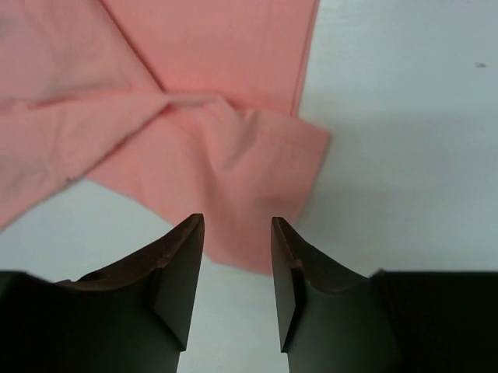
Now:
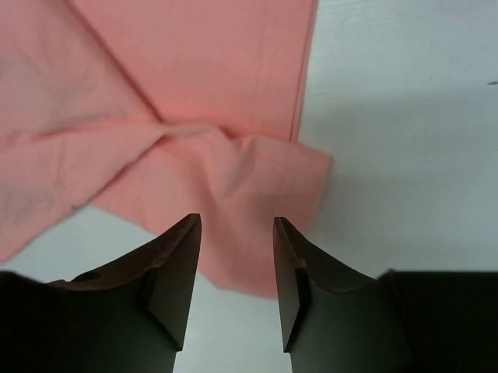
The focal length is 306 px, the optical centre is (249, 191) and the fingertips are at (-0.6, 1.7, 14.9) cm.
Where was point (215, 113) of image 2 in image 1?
[220, 85]
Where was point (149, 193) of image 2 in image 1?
[148, 166]
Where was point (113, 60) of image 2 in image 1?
[119, 28]
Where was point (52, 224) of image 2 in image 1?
[44, 198]
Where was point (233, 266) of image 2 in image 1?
[229, 240]
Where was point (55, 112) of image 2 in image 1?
[57, 78]
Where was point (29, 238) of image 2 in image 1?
[18, 213]
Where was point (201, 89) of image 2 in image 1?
[207, 60]
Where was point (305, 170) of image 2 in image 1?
[303, 146]
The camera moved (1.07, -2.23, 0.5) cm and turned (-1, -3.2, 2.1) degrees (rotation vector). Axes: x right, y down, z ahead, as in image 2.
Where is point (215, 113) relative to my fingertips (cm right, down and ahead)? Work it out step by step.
In image 1: (220, 85)
Lens distortion: small
Corrected for the turn = (220, 85) rotated by (1, 3.2, -2.1) degrees = (233, 80)
Disparity in y = 80 - 113 = -33 px
Pixels from centre = 80 - 191 = -111 px
Depth = (focal length * move down - pixels from centre * move ahead) / disparity = (306 * (-2.23) - (-111) * 0.5) / (-33) = (-682.38 - (-55.5)) / (-33) = -626.88 / (-33) = 19.0 cm
Right of the camera = (x - centre x) * depth / focal length = (215 - 249) * 19.0 / 306 = -2.1 cm
Down from the camera = (y - centre y) * depth / focal length = (113 - 191) * 19.0 / 306 = -4.8 cm
Offset = (right, down, depth) - fingertips = (-2.1, -4.8, 19.0) - (-0.6, 1.7, 14.9) = (-1.5, -6.5, 4.1) cm
Between the fingers? no
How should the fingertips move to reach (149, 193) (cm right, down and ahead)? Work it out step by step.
In image 1: (148, 166)
Lens distortion: small
Corrected for the turn = (148, 166) rotated by (1, 3.2, -2.1) degrees = (166, 164)
Disparity in y = 164 - 193 = -29 px
Pixels from centre = 164 - 191 = -27 px
Depth = (focal length * move down - pixels from centre * move ahead) / disparity = (306 * (-2.23) - (-27) * 0.5) / (-29) = (-682.38 - (-13.5)) / (-29) = -668.88 / (-29) = 23.1 cm
Right of the camera = (x - centre x) * depth / focal length = (149 - 249) * 23.1 / 306 = -7.5 cm
Down from the camera = (y - centre y) * depth / focal length = (193 - 191) * 23.1 / 306 = 0.2 cm
Offset = (right, down, depth) - fingertips = (-7.5, 0.2, 23.1) - (-0.6, 1.7, 14.9) = (-6.9, -1.5, 8.2) cm
Between the fingers? no
